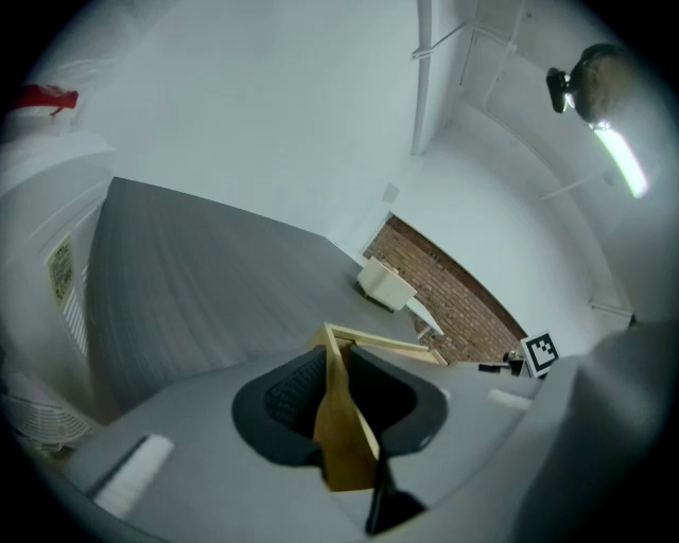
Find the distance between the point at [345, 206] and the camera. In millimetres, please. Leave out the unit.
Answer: 1172
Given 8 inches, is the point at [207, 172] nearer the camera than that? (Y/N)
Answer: N
